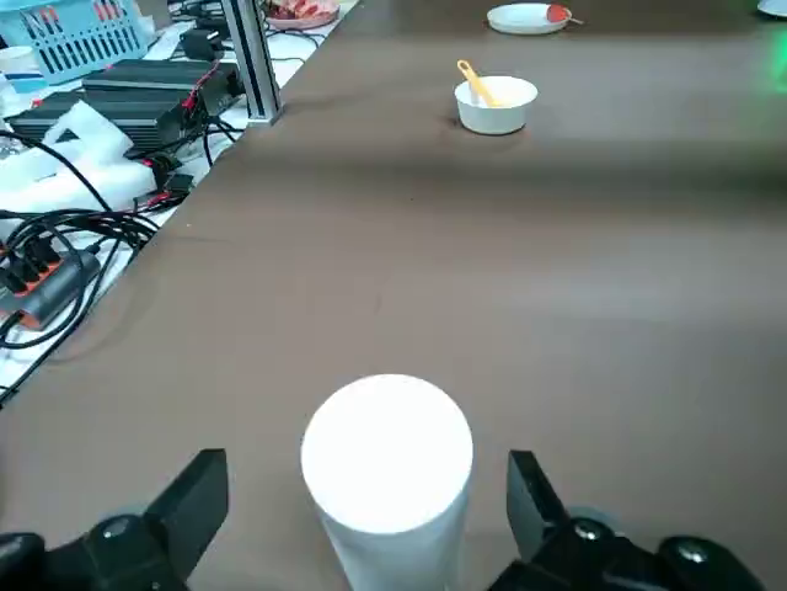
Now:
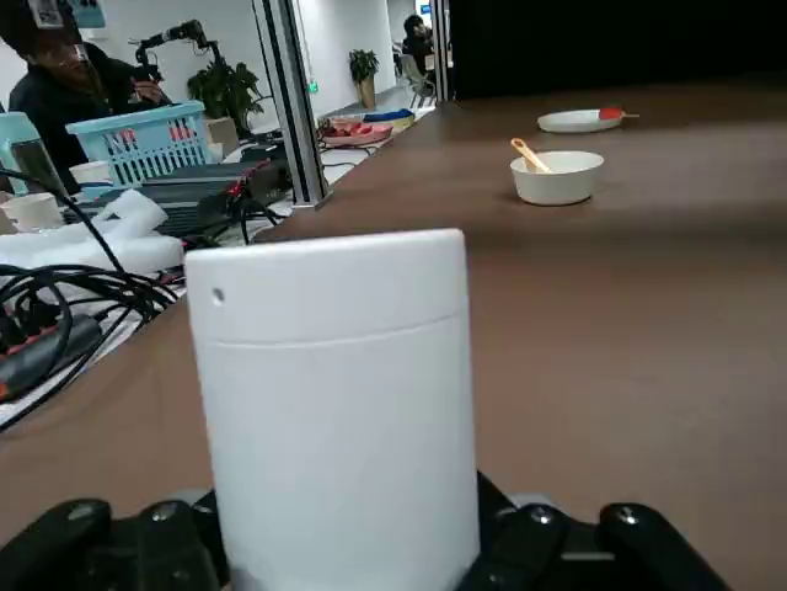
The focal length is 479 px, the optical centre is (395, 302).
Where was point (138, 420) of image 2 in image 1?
[160, 346]
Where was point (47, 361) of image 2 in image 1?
[63, 295]
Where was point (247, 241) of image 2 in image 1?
[210, 162]
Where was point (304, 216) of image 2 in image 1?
[260, 133]
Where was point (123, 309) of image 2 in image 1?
[112, 241]
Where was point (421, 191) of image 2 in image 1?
[372, 106]
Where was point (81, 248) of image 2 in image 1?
[57, 182]
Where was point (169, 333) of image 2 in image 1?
[162, 263]
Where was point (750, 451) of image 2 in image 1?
[588, 366]
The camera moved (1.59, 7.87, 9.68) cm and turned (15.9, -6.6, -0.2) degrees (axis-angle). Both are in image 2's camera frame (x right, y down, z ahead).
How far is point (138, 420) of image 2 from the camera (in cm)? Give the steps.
Match in image 1: (160, 346)
Lens distortion: small
With the camera's turn undone = (160, 346) rotated by (-15.9, 6.6, 0.2) degrees = (212, 481)
Disparity in x = 212 − 138 = 74 px
Pixels from centre = 212 − 395 = -183 px
Depth = (focal length × move right − pixels from centre × move ahead) / disparity = (479 × 1.59 − (-183) × 9.68) / 74 = (761.61 − (-1771.44)) / 74 = 2533.05 / 74 = 34.2 cm
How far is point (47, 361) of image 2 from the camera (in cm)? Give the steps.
Match in image 1: (63, 295)
Lens distortion: small
With the camera's turn undone = (63, 295) rotated by (-15.9, 6.6, 0.2) degrees = (130, 426)
Disparity in x = 130 − 47 = 83 px
Pixels from centre = 130 − 395 = -265 px
Depth = (focal length × move right − pixels from centre × move ahead) / disparity = (479 × 1.59 − (-265) × 9.68) / 83 = (761.61 − (-2565.2)) / 83 = 3326.81 / 83 = 40.1 cm
